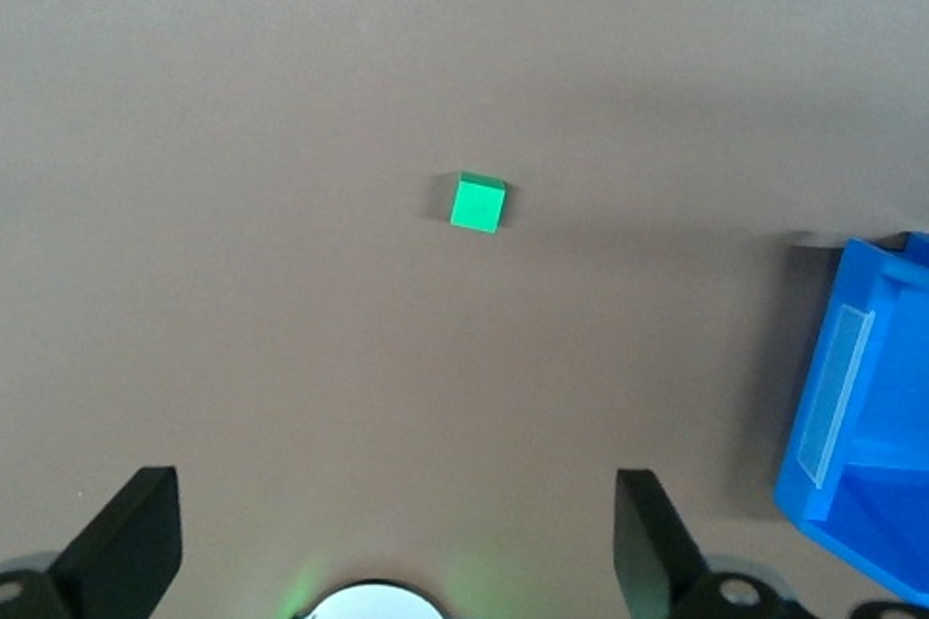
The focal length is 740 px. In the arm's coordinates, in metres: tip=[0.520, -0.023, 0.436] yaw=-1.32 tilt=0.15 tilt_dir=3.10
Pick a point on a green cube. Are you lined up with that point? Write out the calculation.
Green cube: pixel (480, 192)
Spot straight below the gripper: (455, 194)
Gap right in the picture ≈ 0.019 m
Gap up in the picture ≈ 0.001 m
Picture right, in the arm's axes = (cos(yaw), sin(yaw)) = (cos(-1.32), sin(-1.32)) = (0.248, -0.969)
Picture up, in the arm's axes = (-sin(yaw), cos(yaw)) = (0.969, 0.248)
Move = gap right × picture right + gap up × picture up = 0.019 × (0.248, -0.969) + 0.001 × (0.969, 0.248) = (0.006, -0.018) m
Goal = tip + move = (0.520, -0.023) + (0.006, -0.018) = (0.526, -0.041) m
Length of the move = √(0.006² + (-0.018)²) = 0.019 m
Lined up (within 0.02 m)? 0.019 < 0.02, so yes
